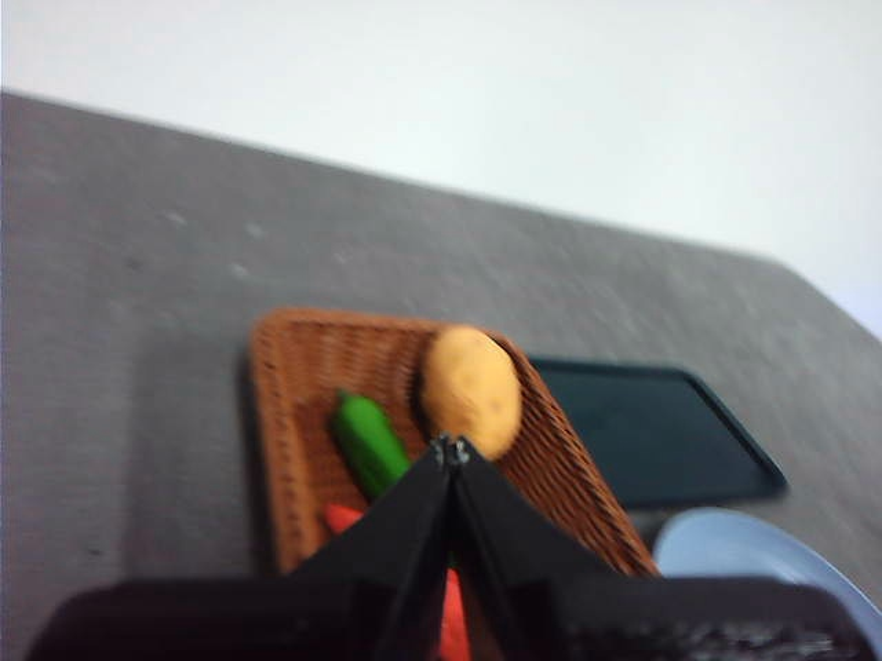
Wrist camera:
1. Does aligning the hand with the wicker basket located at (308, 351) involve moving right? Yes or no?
No
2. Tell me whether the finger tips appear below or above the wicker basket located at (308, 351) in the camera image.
Below
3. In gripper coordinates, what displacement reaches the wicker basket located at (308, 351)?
Left: 0.093 meters; down: 0.082 meters; forward: 0.266 meters
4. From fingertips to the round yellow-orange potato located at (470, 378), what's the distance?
0.273 meters
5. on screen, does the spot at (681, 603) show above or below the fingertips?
Below
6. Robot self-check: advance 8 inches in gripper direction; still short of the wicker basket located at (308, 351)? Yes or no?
Yes
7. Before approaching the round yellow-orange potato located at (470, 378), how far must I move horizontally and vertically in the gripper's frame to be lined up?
Right: 0.011 meters; down: 0.095 meters
